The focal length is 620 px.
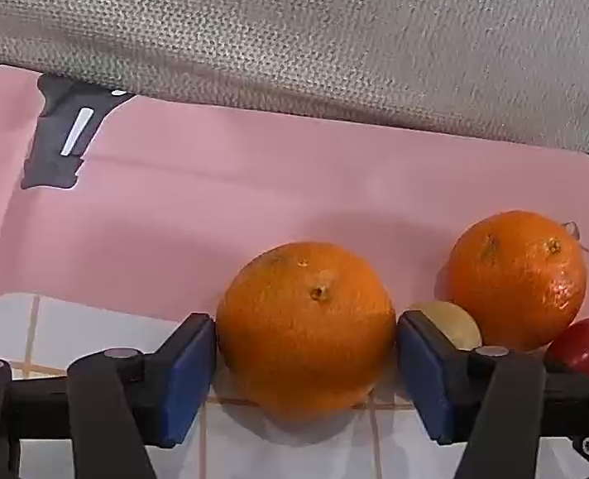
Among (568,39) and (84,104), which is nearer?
(84,104)

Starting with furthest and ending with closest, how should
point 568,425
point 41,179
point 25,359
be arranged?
point 41,179, point 25,359, point 568,425

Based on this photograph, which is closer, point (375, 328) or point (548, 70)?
point (375, 328)

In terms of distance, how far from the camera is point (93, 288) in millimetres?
166

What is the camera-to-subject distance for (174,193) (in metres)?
0.20

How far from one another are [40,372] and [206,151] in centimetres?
10.3

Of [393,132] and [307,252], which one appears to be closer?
[307,252]

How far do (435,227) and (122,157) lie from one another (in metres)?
0.11

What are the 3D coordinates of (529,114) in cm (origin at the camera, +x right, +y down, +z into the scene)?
(11.4, -5.9, 28.1)

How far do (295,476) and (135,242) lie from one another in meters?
0.08

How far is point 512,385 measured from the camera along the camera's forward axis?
0.300 ft

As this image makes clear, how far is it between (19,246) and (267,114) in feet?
0.41

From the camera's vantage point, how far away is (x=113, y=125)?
0.21 m

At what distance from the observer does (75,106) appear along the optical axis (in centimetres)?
21.6

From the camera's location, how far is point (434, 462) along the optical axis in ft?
0.56

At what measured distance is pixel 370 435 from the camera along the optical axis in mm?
170

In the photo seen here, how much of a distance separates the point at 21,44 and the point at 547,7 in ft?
0.77

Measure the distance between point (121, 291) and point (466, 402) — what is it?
10.3 cm

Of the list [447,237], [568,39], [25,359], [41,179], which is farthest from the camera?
[568,39]

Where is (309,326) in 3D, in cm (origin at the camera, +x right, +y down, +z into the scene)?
(0.4, 2.1, 14.8)

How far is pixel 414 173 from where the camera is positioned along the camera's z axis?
0.782ft

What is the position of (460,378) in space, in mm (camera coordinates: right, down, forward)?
(30, 26, 109)

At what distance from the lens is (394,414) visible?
175 millimetres
